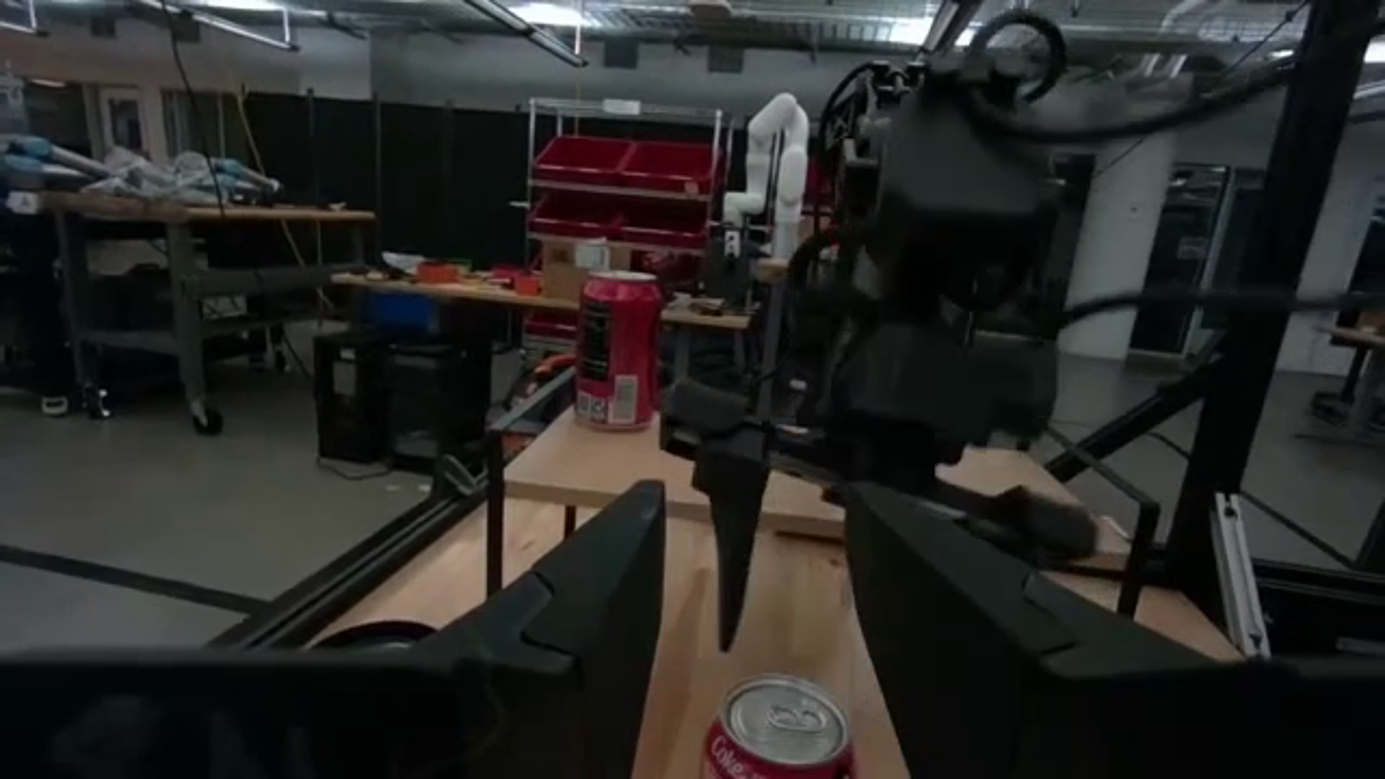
Give me the width of the red can at (622,299), please. I need it in inches. Leave out the unit.
2.4
The red can at (622,299) — how long is it, in inches? Leave out the unit.
4.9
